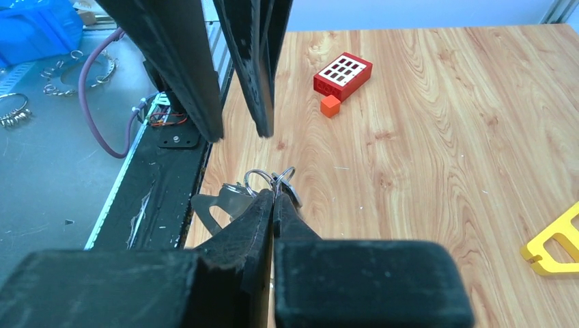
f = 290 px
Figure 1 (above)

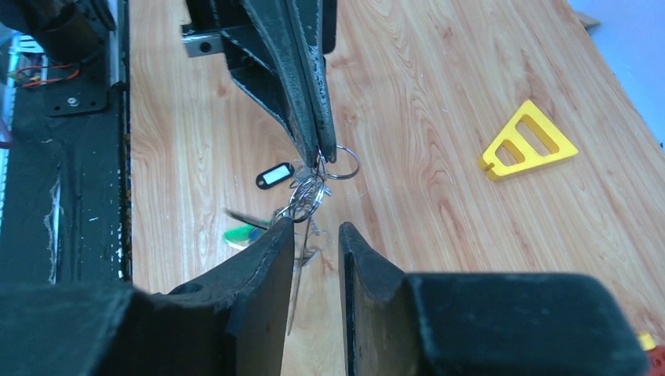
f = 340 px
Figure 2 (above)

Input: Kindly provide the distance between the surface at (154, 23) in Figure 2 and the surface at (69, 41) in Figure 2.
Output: 11.8 cm
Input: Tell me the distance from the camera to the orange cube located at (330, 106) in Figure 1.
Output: 49.7 cm
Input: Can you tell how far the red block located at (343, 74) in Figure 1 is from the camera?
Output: 52.9 cm
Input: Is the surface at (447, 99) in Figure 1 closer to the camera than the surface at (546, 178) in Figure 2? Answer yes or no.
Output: no
